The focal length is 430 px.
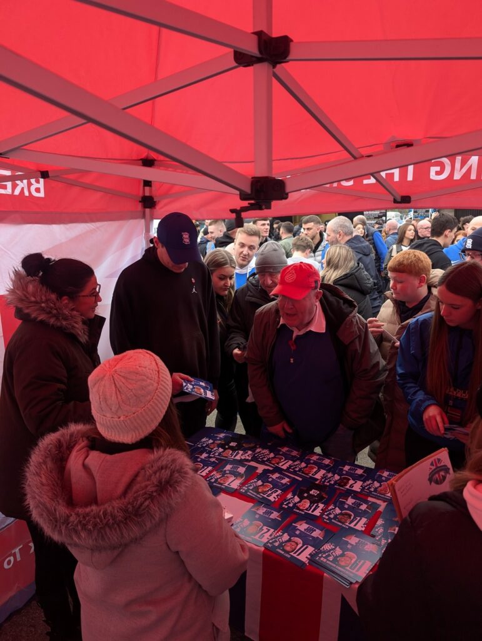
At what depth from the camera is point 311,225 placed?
6.39m

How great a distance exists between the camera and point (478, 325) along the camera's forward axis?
6.46 ft

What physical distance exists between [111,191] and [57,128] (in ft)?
4.41

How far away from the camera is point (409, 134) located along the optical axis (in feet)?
7.59

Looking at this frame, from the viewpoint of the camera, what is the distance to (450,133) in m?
2.28

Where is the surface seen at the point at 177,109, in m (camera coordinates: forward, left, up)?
(2.52, 0.37, 1.22)

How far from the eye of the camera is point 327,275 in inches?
153

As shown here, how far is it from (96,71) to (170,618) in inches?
89.7

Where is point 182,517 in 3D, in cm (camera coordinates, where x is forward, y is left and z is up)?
(112, 15, -51)

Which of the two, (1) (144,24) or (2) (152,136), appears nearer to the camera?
(2) (152,136)

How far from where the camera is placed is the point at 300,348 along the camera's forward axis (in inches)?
90.6

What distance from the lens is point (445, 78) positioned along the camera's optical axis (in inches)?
74.9

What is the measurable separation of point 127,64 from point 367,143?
1.37m

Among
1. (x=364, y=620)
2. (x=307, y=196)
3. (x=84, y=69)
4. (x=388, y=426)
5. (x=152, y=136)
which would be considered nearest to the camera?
(x=364, y=620)

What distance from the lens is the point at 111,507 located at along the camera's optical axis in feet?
3.47

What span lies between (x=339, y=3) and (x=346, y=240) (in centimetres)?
330

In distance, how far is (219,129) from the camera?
257 centimetres

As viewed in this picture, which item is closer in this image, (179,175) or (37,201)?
(179,175)

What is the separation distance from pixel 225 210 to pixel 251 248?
101cm

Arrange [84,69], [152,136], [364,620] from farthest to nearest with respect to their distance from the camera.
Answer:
[84,69] → [152,136] → [364,620]

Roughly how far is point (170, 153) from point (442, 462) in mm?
1426

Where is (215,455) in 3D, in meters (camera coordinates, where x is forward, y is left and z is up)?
(2.22, 0.13, -0.69)

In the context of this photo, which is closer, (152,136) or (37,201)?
(152,136)
